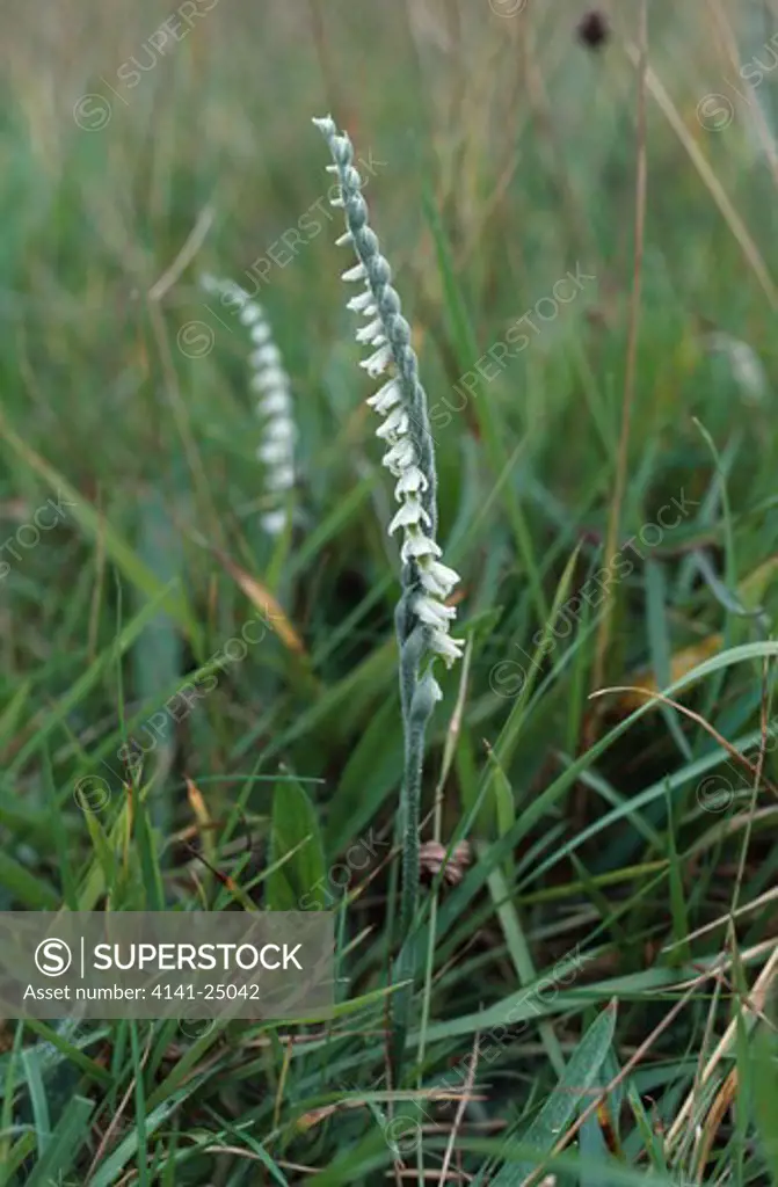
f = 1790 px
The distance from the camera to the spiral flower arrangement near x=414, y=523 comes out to 244 millimeters.
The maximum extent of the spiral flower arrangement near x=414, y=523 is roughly 130 millimeters.
